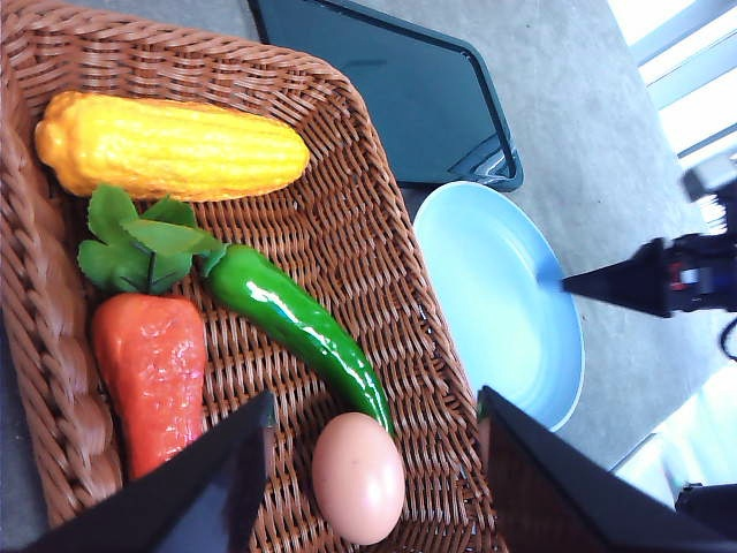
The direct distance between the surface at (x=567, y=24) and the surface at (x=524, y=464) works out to 85.0 cm.
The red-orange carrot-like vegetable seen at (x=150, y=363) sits 20.3 cm from the camera.
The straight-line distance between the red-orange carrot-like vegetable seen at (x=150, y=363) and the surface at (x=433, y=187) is 28.4 cm.
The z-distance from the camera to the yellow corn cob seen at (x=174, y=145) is 22.9 cm.
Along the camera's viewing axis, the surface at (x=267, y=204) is 31.0 cm out.
